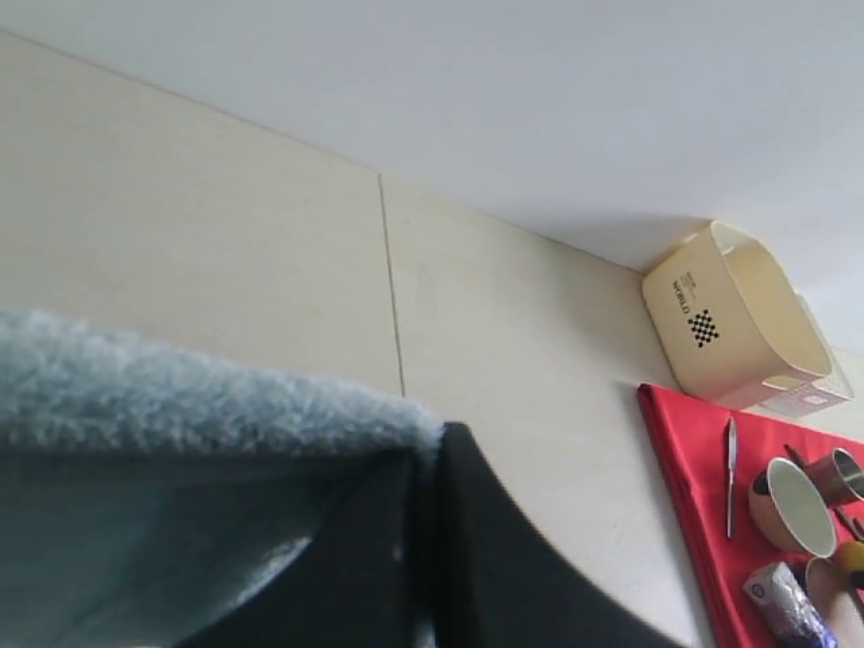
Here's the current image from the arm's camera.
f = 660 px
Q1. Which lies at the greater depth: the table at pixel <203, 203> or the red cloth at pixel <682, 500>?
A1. the red cloth

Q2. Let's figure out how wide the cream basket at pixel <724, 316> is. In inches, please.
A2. The cream basket at pixel <724, 316>: about 9 in.

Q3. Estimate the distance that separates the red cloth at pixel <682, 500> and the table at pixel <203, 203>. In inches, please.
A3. Roughly 25 in in a straight line.

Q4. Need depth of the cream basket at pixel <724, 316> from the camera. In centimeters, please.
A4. Approximately 91 cm.

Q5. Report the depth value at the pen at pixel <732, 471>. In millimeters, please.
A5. It's roughly 906 mm from the lens.

